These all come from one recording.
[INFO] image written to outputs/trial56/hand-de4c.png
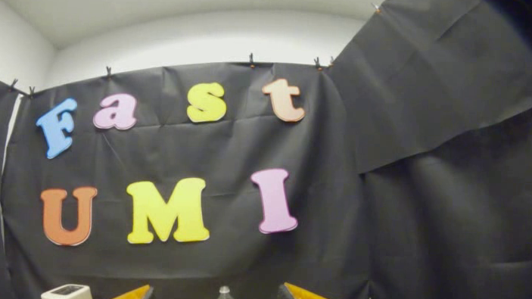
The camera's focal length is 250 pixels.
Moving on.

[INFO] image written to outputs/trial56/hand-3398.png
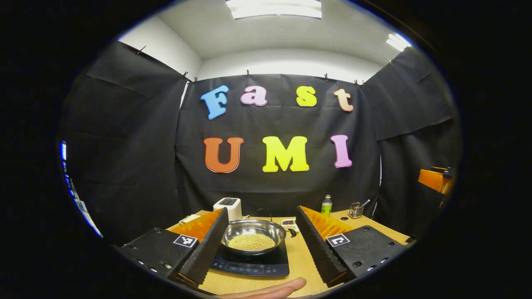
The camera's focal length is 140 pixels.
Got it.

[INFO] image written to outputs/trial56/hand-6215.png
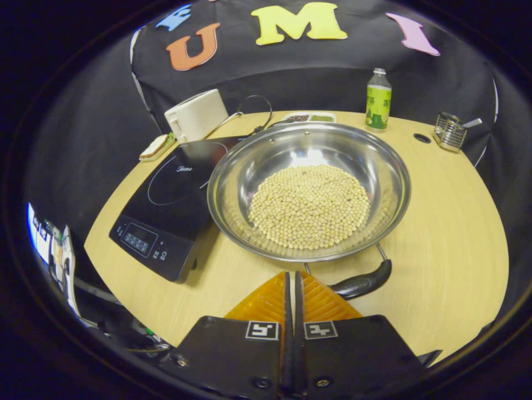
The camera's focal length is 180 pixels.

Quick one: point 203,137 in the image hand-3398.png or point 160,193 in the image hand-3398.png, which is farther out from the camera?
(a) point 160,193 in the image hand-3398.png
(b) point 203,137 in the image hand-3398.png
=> (b) point 203,137 in the image hand-3398.png
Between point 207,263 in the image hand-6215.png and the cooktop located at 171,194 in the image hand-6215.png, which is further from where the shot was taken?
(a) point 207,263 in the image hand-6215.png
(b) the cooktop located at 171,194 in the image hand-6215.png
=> (b) the cooktop located at 171,194 in the image hand-6215.png
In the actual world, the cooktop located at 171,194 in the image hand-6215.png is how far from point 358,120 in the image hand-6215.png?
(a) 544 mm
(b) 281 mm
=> (a) 544 mm
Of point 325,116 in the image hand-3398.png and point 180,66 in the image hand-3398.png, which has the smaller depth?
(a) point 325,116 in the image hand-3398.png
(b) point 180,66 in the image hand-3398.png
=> (a) point 325,116 in the image hand-3398.png
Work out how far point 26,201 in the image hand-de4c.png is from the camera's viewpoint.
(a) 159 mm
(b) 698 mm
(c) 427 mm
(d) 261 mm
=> (b) 698 mm
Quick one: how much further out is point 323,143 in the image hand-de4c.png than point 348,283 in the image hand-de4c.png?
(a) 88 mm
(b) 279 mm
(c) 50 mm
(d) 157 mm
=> (b) 279 mm
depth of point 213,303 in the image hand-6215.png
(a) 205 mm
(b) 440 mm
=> (a) 205 mm
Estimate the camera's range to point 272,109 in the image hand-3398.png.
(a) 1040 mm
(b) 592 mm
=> (a) 1040 mm
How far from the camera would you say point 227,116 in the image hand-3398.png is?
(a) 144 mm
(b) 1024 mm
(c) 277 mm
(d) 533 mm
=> (b) 1024 mm
